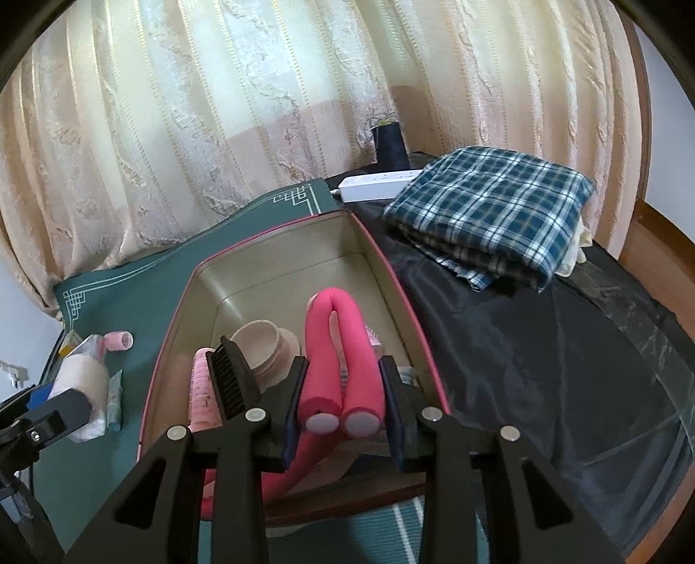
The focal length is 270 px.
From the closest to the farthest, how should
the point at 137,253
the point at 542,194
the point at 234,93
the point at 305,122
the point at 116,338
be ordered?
1. the point at 542,194
2. the point at 116,338
3. the point at 234,93
4. the point at 305,122
5. the point at 137,253

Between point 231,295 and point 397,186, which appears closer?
point 231,295

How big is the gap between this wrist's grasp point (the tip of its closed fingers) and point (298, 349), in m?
0.084

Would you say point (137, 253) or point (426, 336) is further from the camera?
point (137, 253)

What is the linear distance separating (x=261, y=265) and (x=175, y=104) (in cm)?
34.4

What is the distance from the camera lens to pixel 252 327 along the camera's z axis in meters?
0.208

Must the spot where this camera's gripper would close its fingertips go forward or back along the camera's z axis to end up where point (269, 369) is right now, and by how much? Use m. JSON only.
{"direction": "forward", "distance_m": 0.056}

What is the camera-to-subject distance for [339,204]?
15.97 inches

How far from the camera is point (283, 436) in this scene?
72 millimetres

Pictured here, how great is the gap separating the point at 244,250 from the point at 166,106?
33.1cm

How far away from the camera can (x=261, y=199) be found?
493 millimetres

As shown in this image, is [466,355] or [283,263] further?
[283,263]

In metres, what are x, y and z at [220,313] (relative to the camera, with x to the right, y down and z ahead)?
(-0.135, 0.020, 0.273)

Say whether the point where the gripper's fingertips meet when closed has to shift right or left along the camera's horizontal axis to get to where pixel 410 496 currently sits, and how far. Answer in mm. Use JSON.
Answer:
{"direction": "right", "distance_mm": 26}

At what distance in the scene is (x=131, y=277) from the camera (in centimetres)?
49.3

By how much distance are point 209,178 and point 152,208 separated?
0.135m

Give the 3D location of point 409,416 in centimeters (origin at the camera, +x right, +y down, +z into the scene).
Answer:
(2.1, 3.8, 7.6)

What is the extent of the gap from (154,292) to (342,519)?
45.0 cm

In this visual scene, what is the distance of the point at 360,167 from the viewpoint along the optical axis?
1.698 feet

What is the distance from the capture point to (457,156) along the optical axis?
0.270 meters

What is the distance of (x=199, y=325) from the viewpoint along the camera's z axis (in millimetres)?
233

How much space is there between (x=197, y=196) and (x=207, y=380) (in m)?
0.411

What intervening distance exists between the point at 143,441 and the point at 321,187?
440 mm

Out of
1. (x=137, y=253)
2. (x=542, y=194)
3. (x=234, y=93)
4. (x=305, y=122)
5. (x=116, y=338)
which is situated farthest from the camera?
(x=137, y=253)

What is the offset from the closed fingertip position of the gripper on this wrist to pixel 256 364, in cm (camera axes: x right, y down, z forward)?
(-6.3, 1.4, 5.5)

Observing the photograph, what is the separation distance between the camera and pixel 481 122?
0.349 meters

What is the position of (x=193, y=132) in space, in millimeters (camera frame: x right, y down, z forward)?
(-256, -281, 344)
